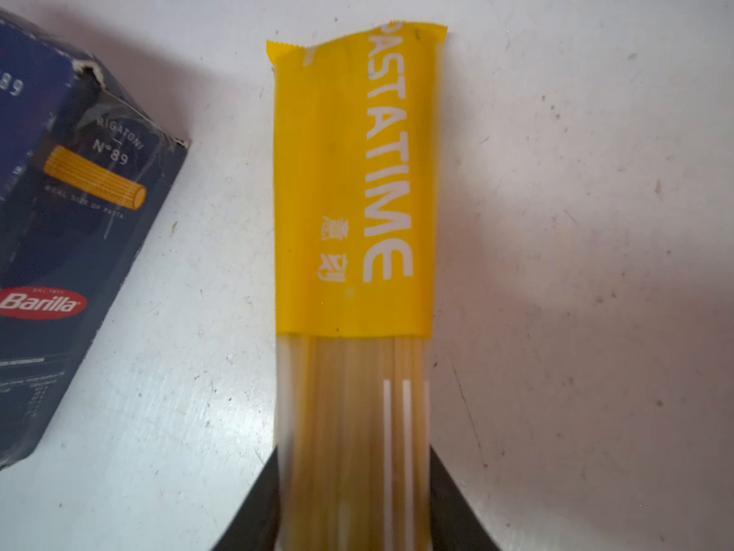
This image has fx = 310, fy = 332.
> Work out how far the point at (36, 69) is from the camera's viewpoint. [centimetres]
I'd estimate 11.4 centimetres.
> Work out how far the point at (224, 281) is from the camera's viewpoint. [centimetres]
I'd estimate 16.3 centimetres.
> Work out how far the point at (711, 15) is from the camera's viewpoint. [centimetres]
I'd estimate 15.4 centimetres.
